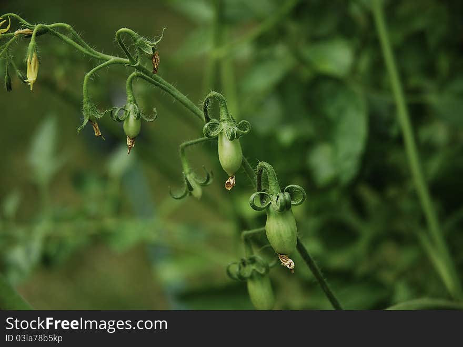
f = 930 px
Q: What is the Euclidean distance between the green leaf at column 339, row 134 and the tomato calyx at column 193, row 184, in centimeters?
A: That's roughly 12.2 centimeters.
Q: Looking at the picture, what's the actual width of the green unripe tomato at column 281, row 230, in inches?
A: 0.3 inches, roughly.
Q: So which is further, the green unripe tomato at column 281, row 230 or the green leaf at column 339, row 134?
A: The green leaf is the more distant one.
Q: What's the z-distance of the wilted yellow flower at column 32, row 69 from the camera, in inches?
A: It's 10.4 inches away.
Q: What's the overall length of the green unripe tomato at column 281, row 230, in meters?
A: Somewhere around 0.014 meters.
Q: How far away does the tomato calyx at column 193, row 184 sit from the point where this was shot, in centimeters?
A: The camera is 29.0 centimeters from the tomato calyx at column 193, row 184.
